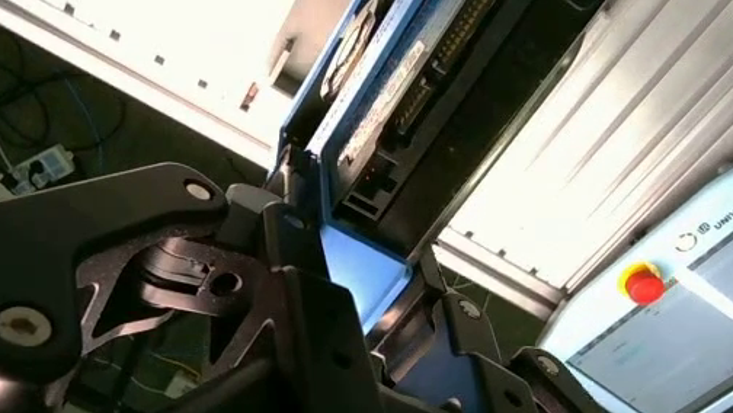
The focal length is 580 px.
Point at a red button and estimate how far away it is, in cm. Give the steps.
Position in the image: (643, 285)
Opposite edges: (632, 299), (657, 274)
Size in pixels = √((657 − 632)² + (299 − 274)²) = 35 px
Real size ≈ 2.9 cm
Depth = focal length × real size / size in pixels = 580 × 2.9 / 35 = 48.1 cm
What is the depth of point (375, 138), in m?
0.13
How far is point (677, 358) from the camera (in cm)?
56.3
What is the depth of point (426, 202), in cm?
13.2
